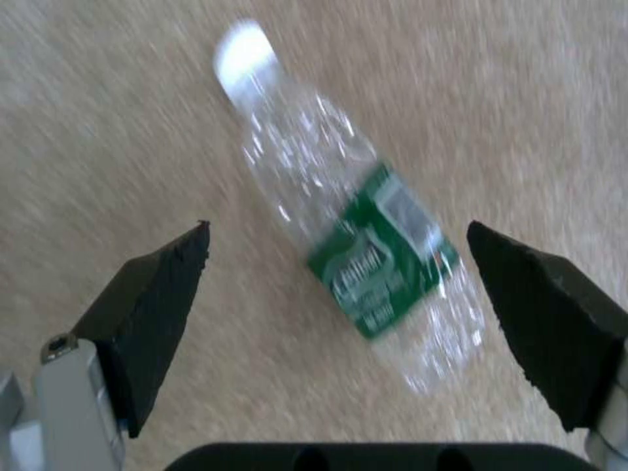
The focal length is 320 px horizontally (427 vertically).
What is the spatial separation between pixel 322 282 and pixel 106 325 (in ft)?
0.50

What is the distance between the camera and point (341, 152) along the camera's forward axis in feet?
0.76

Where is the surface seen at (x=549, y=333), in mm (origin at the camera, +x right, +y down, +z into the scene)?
(64, 21, 86)

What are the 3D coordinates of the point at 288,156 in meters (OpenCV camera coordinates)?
(-0.018, -0.040, 0.219)

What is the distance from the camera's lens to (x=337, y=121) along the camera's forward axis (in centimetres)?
23.1

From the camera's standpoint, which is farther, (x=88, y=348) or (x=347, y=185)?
(x=347, y=185)

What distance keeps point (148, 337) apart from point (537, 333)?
10.6 centimetres

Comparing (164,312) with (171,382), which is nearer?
(164,312)

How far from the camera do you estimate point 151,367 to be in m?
0.08

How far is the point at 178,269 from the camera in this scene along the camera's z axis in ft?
0.32

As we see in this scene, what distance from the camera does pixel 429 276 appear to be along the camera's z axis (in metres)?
0.18

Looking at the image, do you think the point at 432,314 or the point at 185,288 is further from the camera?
the point at 432,314

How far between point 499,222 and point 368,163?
0.13 m

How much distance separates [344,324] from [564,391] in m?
0.15

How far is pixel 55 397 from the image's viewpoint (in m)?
0.06

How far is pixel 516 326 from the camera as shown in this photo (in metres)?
0.10

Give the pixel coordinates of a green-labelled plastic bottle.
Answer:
(366, 262)

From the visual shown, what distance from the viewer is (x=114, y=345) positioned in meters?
0.07
